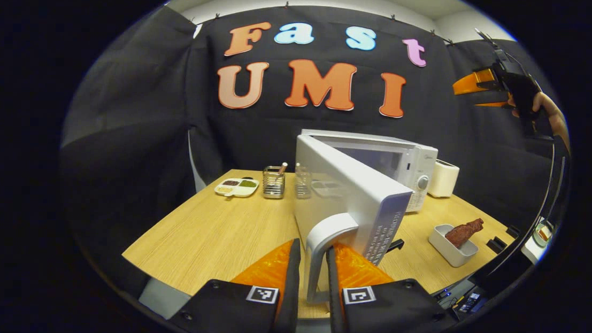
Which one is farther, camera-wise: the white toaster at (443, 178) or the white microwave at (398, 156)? white toaster
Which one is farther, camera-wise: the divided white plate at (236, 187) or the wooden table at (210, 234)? divided white plate
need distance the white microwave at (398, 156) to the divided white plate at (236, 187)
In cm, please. 58.5
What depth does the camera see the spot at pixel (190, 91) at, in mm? 852
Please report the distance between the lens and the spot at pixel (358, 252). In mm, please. 122
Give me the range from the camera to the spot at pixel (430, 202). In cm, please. 53.3
